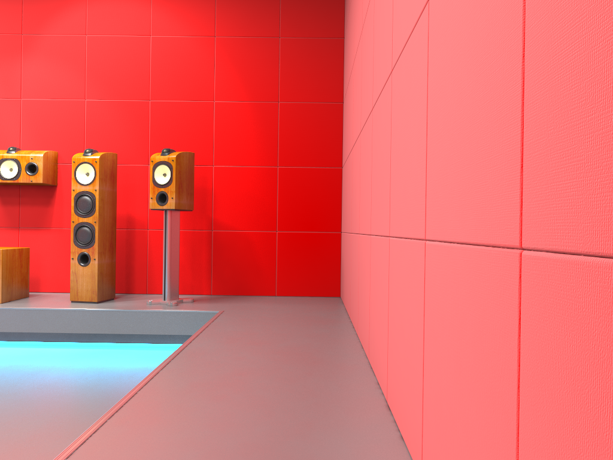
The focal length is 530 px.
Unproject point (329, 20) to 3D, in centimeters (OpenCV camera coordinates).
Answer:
(18, -161, 410)

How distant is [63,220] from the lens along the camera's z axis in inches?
162

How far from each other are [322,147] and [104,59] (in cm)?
182

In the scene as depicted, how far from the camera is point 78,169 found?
360 cm

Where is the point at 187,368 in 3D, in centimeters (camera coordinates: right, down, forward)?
(-44, 51, 197)

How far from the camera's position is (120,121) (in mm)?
4112

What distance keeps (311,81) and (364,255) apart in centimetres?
218

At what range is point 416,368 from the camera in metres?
1.16

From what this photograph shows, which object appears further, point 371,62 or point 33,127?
point 33,127

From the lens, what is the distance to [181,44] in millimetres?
4108

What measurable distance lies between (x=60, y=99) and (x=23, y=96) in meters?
0.29

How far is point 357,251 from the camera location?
8.77ft

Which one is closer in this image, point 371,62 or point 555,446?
point 555,446

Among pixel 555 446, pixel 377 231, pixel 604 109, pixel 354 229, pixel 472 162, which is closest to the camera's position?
pixel 604 109

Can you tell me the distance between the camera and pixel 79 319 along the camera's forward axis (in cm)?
332

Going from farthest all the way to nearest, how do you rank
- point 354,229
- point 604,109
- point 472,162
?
1. point 354,229
2. point 472,162
3. point 604,109

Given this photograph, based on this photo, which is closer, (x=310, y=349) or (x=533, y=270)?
(x=533, y=270)

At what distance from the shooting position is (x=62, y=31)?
411cm

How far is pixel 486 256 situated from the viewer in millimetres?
715

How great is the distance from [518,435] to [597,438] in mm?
178

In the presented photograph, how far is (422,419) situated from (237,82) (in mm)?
3459

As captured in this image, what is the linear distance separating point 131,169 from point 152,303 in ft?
3.77

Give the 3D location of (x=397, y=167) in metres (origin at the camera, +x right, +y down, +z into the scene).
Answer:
(0.25, -0.17, 1.46)
